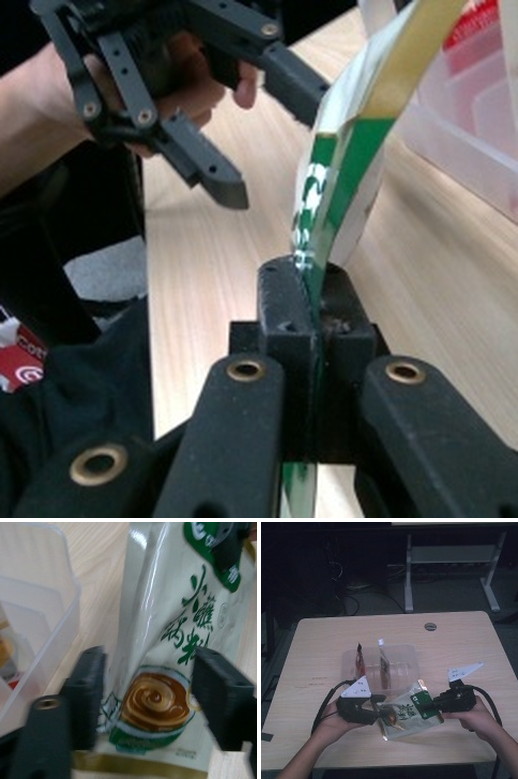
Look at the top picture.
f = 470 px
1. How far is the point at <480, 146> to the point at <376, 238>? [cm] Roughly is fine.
approx. 8 cm
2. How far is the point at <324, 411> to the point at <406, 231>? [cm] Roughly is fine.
approx. 19 cm
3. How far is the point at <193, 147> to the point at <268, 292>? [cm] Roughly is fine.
approx. 10 cm
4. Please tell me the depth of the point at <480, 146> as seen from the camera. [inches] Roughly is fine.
approx. 8 in
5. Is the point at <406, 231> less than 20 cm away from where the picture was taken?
no
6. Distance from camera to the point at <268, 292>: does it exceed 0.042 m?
yes
